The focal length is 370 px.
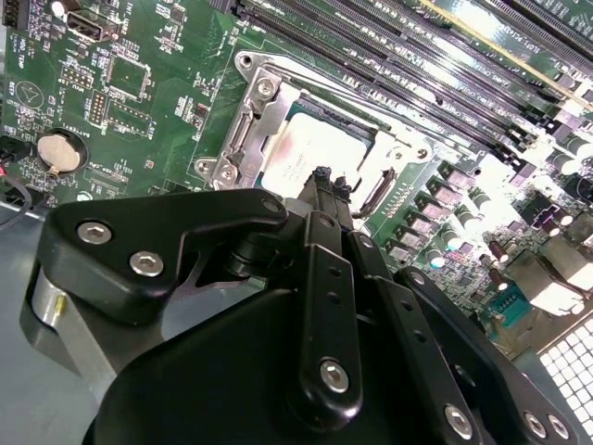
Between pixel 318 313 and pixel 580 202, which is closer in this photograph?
pixel 318 313

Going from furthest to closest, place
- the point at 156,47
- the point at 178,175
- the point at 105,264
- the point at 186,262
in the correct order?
the point at 178,175 > the point at 156,47 > the point at 186,262 > the point at 105,264

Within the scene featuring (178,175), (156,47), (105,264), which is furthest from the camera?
(178,175)

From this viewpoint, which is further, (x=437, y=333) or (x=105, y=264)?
(x=437, y=333)

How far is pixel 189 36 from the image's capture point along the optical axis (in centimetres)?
15.5

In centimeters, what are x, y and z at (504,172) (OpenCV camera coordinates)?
(10.7, -2.4, 18.6)

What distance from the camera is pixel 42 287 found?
0.240ft

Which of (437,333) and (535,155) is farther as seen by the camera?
(535,155)

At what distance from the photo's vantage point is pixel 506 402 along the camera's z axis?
8.0 cm

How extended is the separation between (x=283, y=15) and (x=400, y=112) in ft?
0.219

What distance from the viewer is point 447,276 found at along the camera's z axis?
0.735 ft

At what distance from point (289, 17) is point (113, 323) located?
0.132 m

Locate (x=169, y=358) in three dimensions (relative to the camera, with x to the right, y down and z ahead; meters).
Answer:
(-0.021, 0.023, 0.060)

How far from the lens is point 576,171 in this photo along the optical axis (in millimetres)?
186

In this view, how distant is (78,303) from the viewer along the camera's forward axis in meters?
0.070

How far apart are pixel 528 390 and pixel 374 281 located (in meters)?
0.044

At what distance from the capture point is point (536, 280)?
0.197 metres

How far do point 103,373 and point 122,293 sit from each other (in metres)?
0.014

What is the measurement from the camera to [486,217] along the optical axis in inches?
7.88

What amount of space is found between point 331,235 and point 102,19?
0.132m

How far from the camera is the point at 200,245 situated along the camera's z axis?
92mm

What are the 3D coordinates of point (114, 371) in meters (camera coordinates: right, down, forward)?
(-0.031, 0.026, 0.062)

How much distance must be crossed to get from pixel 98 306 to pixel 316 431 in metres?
0.046
